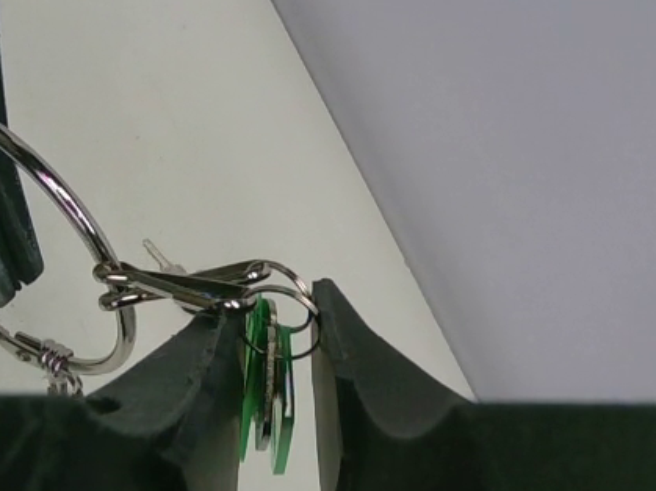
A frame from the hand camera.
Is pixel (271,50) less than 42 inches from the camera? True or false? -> true
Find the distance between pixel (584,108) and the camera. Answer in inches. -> 25.0 inches
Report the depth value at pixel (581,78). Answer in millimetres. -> 628 millimetres
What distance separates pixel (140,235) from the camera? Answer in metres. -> 0.496 metres
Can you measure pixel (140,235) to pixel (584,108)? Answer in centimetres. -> 46.1 centimetres
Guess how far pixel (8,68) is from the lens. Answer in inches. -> 18.0 inches
